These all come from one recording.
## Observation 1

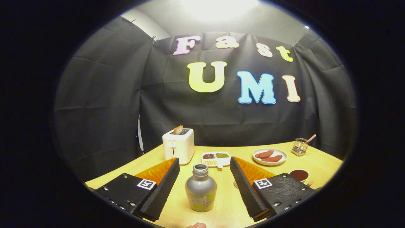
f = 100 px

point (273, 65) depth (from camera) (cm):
69.1
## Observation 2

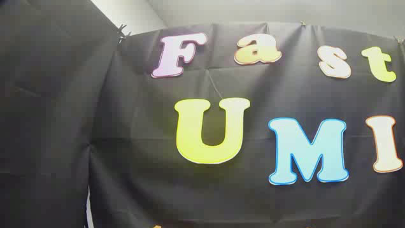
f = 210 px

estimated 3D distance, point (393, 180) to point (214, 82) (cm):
96.4
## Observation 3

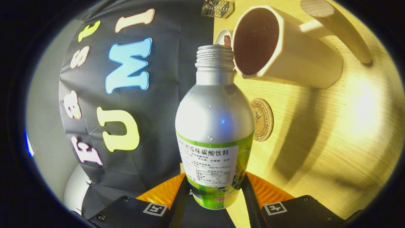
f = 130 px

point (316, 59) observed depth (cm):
6.1
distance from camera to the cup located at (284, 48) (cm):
5.6
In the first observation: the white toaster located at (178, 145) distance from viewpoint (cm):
40.4
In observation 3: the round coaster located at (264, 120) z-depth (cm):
21.8
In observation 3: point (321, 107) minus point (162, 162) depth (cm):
-63.5
